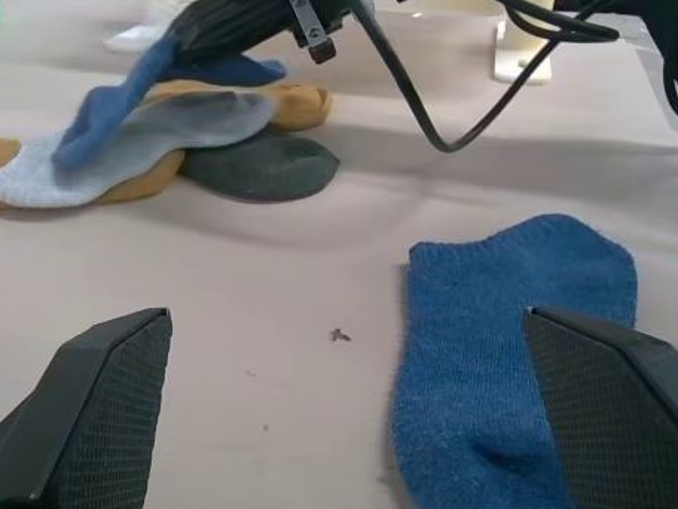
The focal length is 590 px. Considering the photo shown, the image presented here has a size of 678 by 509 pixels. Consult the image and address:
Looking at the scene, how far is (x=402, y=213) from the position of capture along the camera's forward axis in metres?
0.297

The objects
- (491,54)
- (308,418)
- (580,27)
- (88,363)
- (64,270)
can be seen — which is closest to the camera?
(88,363)

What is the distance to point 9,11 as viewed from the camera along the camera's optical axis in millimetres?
648

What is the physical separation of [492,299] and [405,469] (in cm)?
8.9

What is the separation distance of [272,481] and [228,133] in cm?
23.1

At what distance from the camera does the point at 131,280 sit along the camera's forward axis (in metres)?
0.247

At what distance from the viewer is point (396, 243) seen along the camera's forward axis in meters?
0.275

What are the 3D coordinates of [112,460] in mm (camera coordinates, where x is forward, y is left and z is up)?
(71, 29, -26)

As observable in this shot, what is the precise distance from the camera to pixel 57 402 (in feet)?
0.216

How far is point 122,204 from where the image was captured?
30.1cm

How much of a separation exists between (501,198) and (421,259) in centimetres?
7.9

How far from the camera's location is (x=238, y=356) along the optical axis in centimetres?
21.0

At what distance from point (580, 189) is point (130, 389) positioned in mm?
293

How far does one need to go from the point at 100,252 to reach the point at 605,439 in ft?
0.778

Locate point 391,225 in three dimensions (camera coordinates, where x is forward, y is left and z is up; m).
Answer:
(0.287, -0.025, 0.014)

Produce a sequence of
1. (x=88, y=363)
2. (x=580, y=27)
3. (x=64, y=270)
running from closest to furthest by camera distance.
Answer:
(x=88, y=363) → (x=64, y=270) → (x=580, y=27)

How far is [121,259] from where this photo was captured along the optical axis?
0.260 m

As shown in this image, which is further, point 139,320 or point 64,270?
point 64,270

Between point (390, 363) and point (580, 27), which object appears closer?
point (390, 363)

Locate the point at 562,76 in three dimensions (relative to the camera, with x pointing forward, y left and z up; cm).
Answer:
(46.8, -17.1, 13.6)

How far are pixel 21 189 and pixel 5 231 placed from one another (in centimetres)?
2.6

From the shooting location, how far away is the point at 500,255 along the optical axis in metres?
0.261

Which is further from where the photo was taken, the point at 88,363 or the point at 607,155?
the point at 607,155
